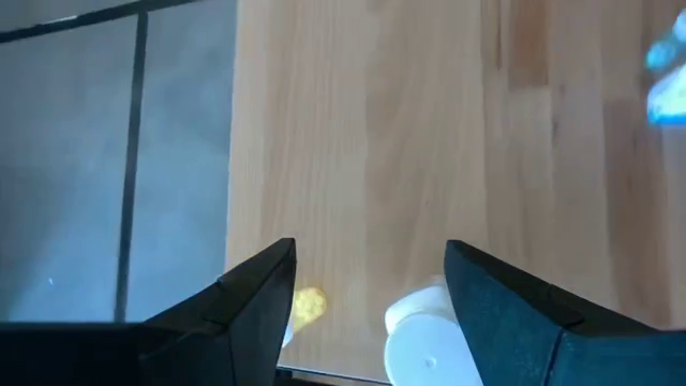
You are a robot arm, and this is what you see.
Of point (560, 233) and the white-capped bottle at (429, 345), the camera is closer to the white-capped bottle at (429, 345).
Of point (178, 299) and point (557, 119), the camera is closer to point (557, 119).
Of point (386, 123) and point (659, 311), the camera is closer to point (386, 123).
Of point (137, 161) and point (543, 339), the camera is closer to point (543, 339).
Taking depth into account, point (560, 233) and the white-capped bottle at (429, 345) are 10.1 in apart.
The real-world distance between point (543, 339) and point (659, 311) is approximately 13.6 in.
